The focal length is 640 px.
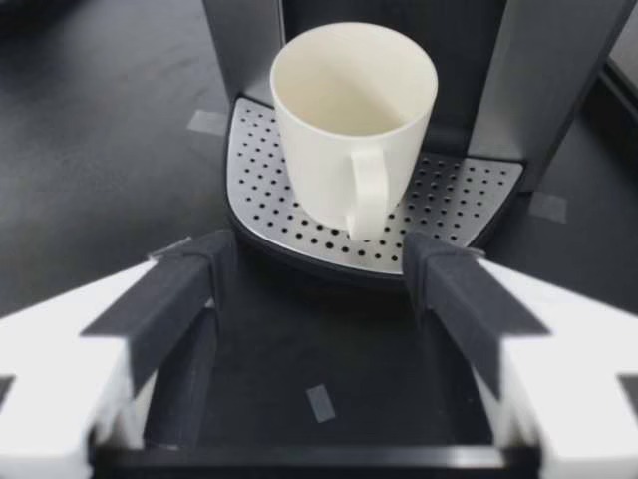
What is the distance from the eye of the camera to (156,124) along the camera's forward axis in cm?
44.4

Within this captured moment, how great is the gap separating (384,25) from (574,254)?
179 millimetres

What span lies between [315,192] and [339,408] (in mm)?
114

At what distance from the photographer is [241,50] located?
1.244 feet

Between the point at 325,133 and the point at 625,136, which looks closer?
the point at 325,133

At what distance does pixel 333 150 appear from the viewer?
0.291m

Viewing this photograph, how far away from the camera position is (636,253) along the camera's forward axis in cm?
38.6

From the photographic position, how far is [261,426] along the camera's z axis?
1.067ft

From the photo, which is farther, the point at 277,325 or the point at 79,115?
the point at 79,115

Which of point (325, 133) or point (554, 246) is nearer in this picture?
point (325, 133)

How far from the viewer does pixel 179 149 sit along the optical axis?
0.431 metres

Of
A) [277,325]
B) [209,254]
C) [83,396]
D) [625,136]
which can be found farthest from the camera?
[625,136]

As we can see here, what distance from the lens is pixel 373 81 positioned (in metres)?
0.339

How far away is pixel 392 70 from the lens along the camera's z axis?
0.326m

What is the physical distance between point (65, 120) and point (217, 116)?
0.107 meters

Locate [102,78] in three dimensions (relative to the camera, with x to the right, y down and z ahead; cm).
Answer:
(-15.8, -12.7, 47.0)

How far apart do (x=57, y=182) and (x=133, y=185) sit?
0.050m

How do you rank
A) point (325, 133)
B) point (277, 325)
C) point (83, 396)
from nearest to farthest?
point (83, 396) → point (325, 133) → point (277, 325)

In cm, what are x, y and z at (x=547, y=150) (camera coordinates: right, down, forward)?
(13.6, -5.8, 37.1)

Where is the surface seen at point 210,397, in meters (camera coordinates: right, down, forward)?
(-0.055, 0.078, 0.334)

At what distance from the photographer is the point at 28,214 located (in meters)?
0.401

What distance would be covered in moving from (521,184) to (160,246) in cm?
22.1

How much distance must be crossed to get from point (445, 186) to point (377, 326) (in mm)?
92
